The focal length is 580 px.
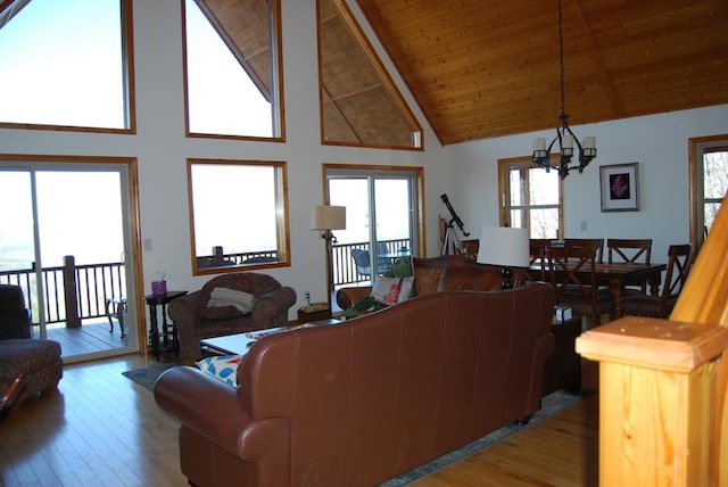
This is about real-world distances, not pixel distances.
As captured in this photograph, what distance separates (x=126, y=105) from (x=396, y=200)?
159 inches

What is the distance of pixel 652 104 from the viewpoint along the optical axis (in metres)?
6.78

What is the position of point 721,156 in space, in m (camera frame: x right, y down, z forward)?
(4.02, -0.98, 6.50)

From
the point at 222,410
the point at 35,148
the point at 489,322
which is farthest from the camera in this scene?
the point at 35,148

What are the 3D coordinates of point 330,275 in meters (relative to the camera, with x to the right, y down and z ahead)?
(-0.45, 0.43, 7.76)

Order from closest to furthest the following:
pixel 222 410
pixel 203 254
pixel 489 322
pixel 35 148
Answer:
pixel 222 410
pixel 489 322
pixel 35 148
pixel 203 254

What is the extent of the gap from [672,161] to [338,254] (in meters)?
4.40

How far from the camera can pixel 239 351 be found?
4.17 metres

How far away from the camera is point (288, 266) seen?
7.23m

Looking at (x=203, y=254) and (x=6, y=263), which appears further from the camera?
(x=203, y=254)

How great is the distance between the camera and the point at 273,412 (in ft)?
7.20

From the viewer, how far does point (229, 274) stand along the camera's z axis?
6238 mm

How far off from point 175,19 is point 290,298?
3323 millimetres

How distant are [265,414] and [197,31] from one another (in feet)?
18.4

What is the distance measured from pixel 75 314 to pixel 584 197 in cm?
656

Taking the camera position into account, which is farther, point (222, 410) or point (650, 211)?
point (650, 211)

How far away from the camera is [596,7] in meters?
5.95

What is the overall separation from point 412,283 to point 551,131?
3795 millimetres

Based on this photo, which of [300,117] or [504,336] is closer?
[504,336]

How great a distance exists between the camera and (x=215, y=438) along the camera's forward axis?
7.42 feet

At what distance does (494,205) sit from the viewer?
866 centimetres

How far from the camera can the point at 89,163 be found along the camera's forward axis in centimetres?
581

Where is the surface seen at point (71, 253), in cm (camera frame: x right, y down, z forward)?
(-300, 10, 593)
